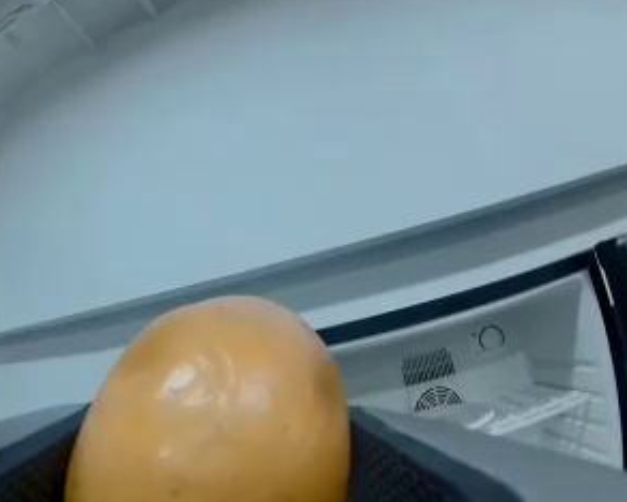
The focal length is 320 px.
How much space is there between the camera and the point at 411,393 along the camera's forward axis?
54.7cm

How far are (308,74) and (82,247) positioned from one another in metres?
1.217

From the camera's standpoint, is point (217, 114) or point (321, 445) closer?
point (321, 445)

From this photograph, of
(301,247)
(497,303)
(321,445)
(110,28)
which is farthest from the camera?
(110,28)

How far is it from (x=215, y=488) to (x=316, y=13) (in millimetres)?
1710

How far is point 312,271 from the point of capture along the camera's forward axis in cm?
116.8

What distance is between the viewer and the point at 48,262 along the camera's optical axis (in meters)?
1.162

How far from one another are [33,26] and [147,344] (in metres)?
2.441

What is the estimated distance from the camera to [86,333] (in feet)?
3.688

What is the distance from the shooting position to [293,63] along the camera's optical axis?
126.8 centimetres

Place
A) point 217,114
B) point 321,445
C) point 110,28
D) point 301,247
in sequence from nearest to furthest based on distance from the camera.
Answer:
point 321,445 → point 301,247 → point 217,114 → point 110,28

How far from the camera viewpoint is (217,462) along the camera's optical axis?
0.057m

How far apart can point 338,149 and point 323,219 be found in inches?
10.59

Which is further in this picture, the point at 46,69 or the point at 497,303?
the point at 46,69

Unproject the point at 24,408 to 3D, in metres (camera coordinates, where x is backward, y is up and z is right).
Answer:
(-1.056, -0.794, -1.333)

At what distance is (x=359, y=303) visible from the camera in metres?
1.128

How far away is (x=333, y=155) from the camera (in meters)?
1.143

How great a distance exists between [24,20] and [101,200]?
4.618 feet

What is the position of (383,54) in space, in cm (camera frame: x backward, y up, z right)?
(-122.9, 77.9, 31.2)

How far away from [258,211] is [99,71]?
139.0 cm

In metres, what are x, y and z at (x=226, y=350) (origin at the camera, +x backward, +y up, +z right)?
(-0.069, -0.023, -0.019)

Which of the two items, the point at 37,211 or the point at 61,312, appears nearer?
the point at 61,312

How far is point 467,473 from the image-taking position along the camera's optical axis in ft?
0.180
